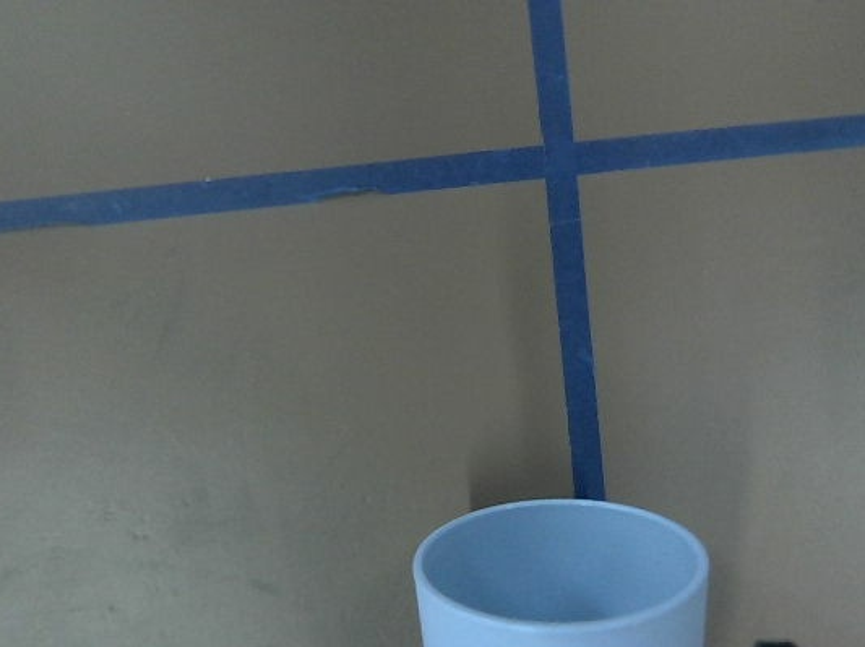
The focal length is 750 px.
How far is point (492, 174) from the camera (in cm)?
23.0
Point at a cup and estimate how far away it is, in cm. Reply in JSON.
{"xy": [563, 607], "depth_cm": 23.4}
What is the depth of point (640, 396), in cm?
24.0
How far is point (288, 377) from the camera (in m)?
0.23
